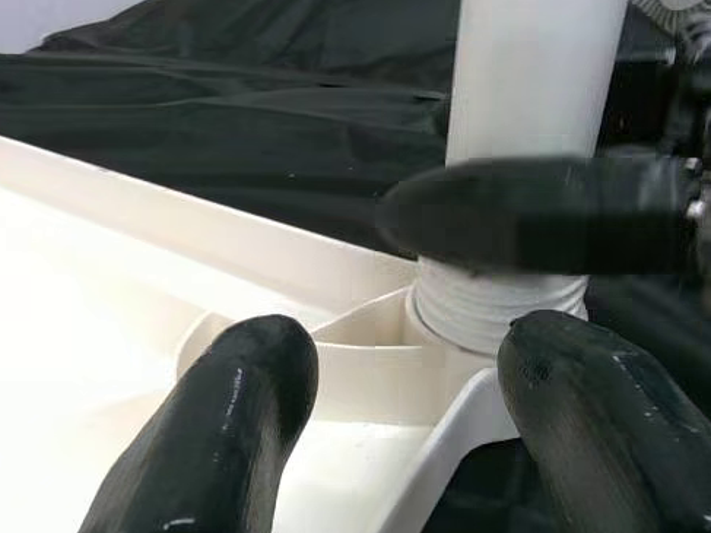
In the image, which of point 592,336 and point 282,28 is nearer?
point 592,336

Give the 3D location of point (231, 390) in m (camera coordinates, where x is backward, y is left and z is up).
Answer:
(-0.070, 0.015, -0.015)

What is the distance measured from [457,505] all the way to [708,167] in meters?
0.118

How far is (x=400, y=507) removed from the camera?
13.8cm

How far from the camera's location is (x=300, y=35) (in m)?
0.653

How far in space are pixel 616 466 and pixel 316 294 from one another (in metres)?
0.183

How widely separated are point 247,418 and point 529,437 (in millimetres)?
47

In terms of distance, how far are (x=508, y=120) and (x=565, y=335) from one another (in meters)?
0.068

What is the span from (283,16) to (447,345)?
58.3 cm

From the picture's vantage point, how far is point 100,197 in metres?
0.290

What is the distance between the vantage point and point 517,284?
0.505ft

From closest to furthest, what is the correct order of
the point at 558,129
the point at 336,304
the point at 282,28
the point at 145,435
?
the point at 145,435 → the point at 558,129 → the point at 336,304 → the point at 282,28

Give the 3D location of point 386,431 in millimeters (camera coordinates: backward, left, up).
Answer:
(-184, -10, -52)

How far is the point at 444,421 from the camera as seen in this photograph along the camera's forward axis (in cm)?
15.4

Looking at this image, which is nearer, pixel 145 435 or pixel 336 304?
pixel 145 435

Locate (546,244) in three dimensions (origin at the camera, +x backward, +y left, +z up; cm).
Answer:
(-13.0, -4.2, 0.5)

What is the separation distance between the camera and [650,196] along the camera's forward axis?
0.121 meters

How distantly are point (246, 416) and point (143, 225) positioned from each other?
9.25 inches

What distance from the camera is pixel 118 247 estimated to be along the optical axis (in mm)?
286

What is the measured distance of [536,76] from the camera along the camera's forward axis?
13.1cm

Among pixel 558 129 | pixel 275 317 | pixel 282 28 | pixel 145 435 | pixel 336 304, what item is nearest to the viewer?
pixel 145 435

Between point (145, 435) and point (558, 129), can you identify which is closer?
point (145, 435)

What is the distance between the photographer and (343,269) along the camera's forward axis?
0.743ft
